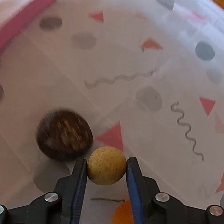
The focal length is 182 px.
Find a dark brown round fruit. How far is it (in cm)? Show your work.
Pixel: (64, 135)
Endpoints: (39, 147), (87, 123)
Apparent size = sqrt((87 - 39)^2 + (147 - 123)^2) = 54 px
Actual size ≈ 4.4 cm
Depth = focal length * actual size / apparent size = 182 * 4.4 / 54 = 14.8 cm
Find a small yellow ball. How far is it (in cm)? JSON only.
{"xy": [107, 166], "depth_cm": 10.9}
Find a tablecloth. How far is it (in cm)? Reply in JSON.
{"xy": [169, 56], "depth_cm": 21.7}
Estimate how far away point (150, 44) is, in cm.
22.1
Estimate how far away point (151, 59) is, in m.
0.21
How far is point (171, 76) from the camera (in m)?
0.20
